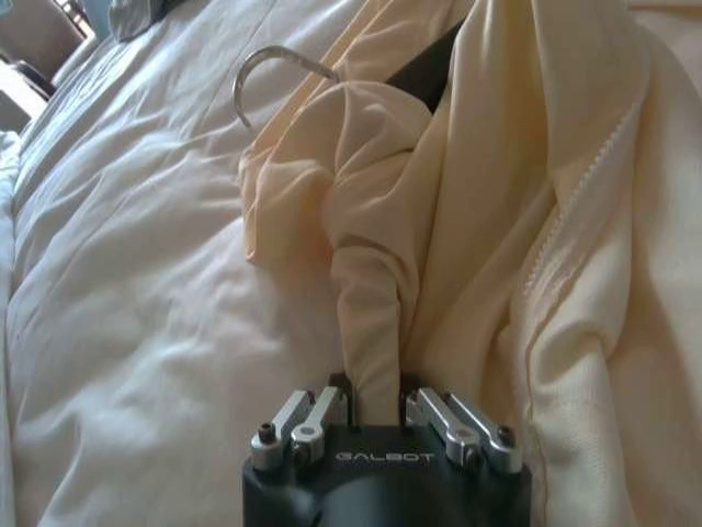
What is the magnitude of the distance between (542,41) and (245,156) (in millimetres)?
262

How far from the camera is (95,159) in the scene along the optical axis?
0.539 metres

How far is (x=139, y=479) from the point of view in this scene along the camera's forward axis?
226 mm

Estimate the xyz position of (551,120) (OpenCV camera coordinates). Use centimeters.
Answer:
(10.1, -5.7, 18.3)

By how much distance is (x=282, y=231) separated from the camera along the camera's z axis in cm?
22.2

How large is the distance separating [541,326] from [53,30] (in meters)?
3.620

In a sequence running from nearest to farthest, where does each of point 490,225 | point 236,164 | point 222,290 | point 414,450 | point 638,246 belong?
point 414,450 < point 638,246 < point 490,225 < point 222,290 < point 236,164

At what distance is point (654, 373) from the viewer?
14.3cm

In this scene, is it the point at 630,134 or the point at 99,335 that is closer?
the point at 630,134

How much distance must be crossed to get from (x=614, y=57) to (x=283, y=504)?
21.3 cm

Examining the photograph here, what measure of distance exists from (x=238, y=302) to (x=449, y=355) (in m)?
0.154

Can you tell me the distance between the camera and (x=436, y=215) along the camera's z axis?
7.84 inches

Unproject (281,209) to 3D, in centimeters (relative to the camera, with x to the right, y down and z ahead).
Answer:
(-4.5, -2.6, 21.5)

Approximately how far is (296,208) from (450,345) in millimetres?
106

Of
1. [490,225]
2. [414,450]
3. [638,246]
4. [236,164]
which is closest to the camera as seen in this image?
[414,450]

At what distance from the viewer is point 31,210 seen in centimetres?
60.7

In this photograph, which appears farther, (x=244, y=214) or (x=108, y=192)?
(x=108, y=192)

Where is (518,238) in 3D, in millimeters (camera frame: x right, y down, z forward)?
(86, -11, 188)

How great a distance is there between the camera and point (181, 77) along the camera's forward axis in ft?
1.768

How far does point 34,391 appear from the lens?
13.22 inches

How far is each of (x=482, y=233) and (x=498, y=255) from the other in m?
0.013

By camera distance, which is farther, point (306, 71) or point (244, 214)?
point (306, 71)

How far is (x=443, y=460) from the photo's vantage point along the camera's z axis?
12.3cm
